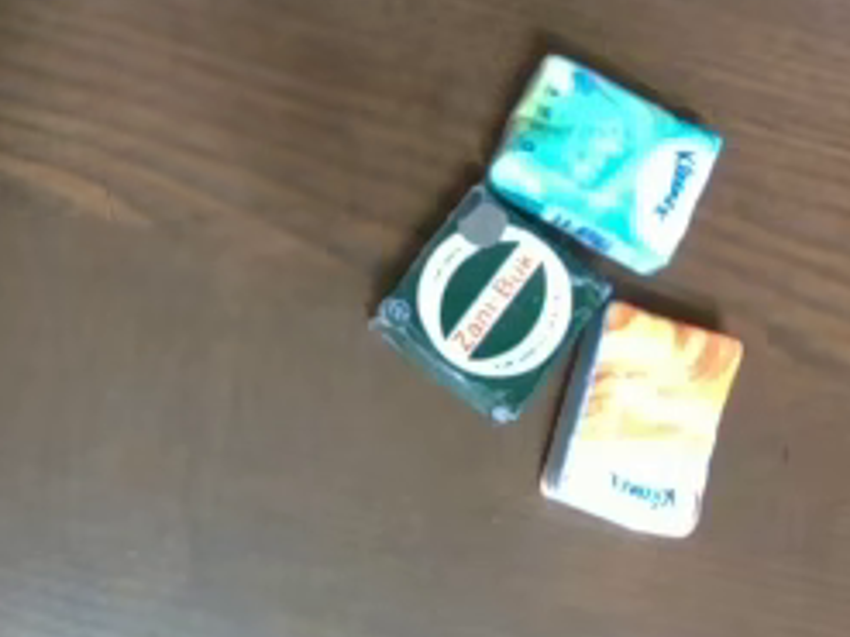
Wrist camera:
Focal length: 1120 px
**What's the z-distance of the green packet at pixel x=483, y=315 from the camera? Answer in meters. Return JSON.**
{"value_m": 0.400}

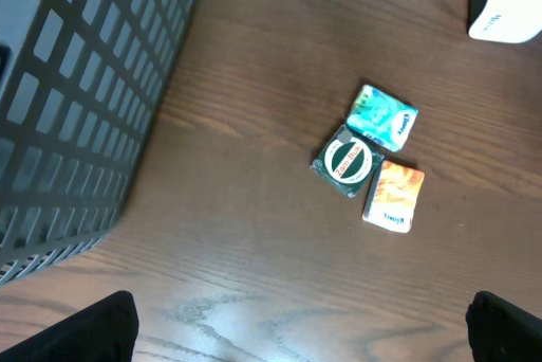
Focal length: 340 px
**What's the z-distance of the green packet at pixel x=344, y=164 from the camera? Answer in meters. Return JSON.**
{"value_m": 0.401}

